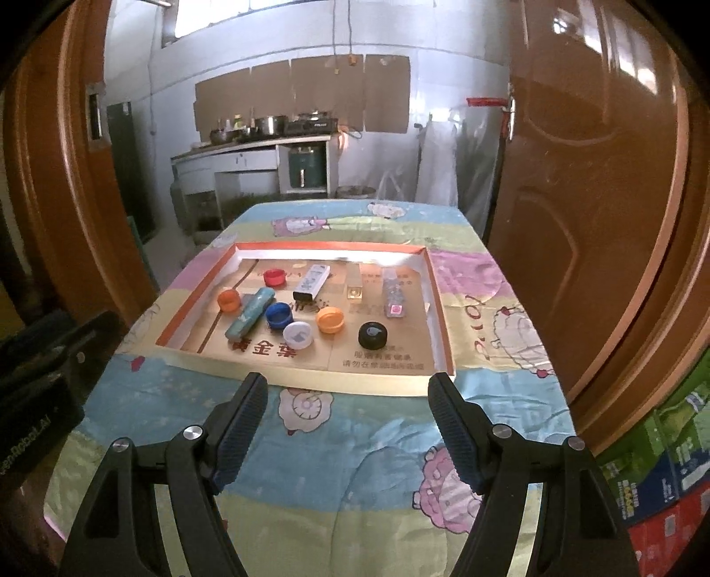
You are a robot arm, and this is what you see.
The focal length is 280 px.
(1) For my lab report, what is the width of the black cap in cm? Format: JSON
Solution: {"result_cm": 2.9}
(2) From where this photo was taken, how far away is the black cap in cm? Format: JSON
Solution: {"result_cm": 27.3}
